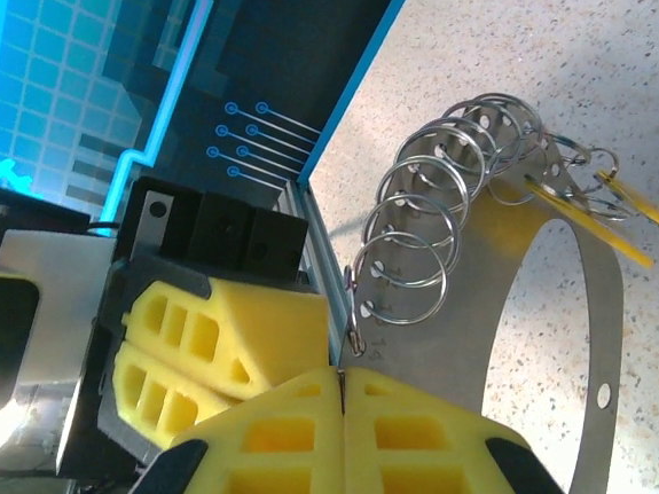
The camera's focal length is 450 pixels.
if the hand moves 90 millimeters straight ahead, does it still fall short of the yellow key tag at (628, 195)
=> Yes.
